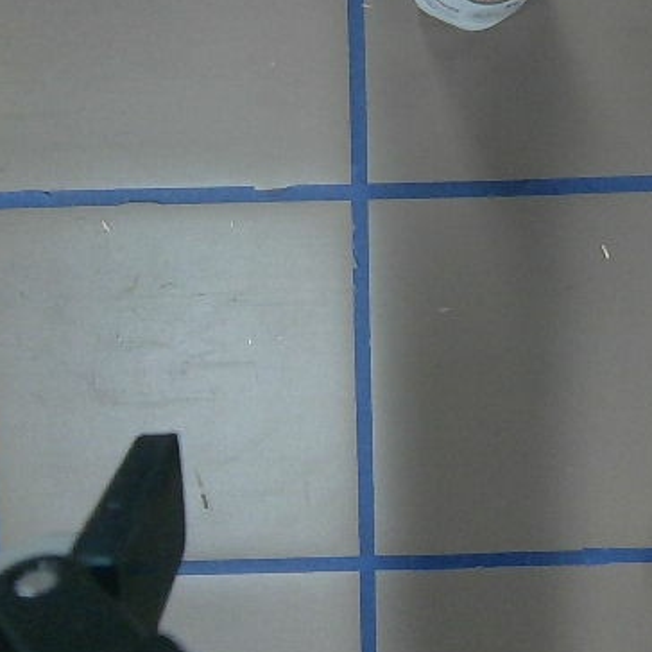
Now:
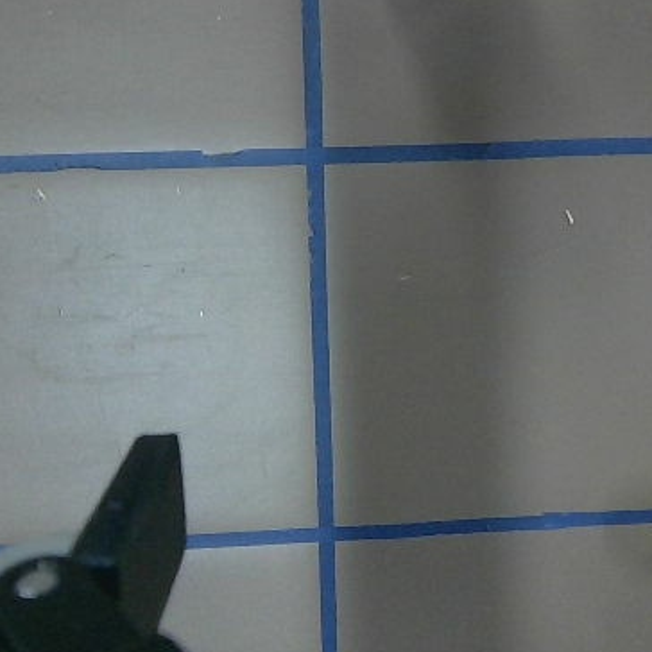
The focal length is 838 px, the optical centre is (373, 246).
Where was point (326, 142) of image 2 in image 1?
[371, 178]
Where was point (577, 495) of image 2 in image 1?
[617, 530]
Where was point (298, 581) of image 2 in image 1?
[339, 609]
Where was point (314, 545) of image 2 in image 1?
[355, 574]
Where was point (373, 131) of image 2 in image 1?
[415, 168]
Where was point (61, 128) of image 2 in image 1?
[125, 164]
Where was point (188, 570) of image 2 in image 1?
[231, 593]
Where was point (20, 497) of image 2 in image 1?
[75, 516]
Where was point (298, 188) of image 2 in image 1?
[343, 222]
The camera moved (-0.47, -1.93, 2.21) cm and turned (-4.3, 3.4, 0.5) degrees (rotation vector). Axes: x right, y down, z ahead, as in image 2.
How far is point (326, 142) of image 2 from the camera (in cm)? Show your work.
Match in image 1: (371, 178)
Lens distortion: small
Without the rotation = (371, 178) rotated by (4.3, -3.4, -0.5) degrees = (320, 114)
Parallax in y = 114 − 142 = -28 px
Pixels from centre = 114 − 246 = -132 px
Depth = (focal length × move down − pixels from centre × move ahead) ÷ parallax = (838 × (-1.93) − (-132) × 2.21) ÷ (-28) = (-1617.34 − (-291.72)) ÷ (-28) = -1325.62 ÷ (-28) = 47.3 cm
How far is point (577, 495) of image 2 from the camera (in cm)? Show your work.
Match in image 1: (617, 530)
Lens distortion: small
Without the rotation = (617, 530) rotated by (4.3, -3.4, -0.5) degrees = (561, 456)
Parallax in y = 456 − 495 = -39 px
Pixels from centre = 456 − 246 = 210 px
Depth = (focal length × move down − pixels from centre × move ahead) ÷ parallax = (838 × (-1.93) − 210 × 2.21) ÷ (-39) = (-1617.34 − 464.1) ÷ (-39) = -2081.44 ÷ (-39) = 53.4 cm
